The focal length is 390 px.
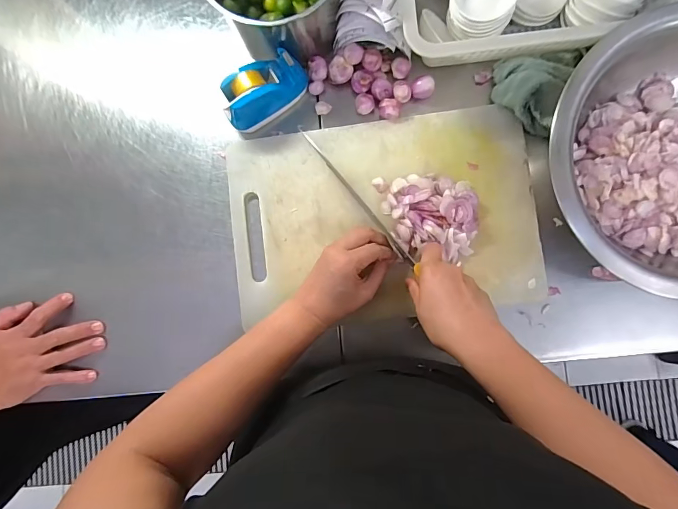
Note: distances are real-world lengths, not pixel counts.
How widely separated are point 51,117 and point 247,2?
0.32 m

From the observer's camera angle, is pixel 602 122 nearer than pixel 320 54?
Yes

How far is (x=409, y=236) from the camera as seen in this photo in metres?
0.49

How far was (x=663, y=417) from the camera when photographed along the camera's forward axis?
1214 millimetres

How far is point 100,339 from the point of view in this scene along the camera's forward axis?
52.6 centimetres

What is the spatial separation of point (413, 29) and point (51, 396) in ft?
2.19

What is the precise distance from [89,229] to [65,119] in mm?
159

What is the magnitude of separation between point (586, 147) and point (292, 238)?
381mm

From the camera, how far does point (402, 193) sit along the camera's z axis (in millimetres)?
496

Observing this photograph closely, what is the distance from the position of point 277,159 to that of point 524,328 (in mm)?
390

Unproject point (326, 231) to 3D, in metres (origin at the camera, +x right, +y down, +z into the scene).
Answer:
(-0.017, -0.030, 0.515)

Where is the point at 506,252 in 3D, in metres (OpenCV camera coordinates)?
(0.213, -0.003, 0.493)

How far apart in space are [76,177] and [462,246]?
1.776 ft

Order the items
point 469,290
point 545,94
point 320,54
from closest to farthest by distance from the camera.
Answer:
point 469,290 < point 545,94 < point 320,54

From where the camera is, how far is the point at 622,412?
1.30m

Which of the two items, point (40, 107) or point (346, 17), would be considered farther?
point (40, 107)

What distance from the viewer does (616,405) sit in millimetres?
1323

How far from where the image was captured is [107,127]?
546 millimetres

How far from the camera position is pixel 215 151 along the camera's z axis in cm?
53.7

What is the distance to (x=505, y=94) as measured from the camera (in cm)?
48.9

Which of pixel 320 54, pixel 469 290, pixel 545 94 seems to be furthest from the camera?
pixel 320 54

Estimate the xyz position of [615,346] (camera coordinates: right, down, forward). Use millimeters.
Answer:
(355, 119, 498)
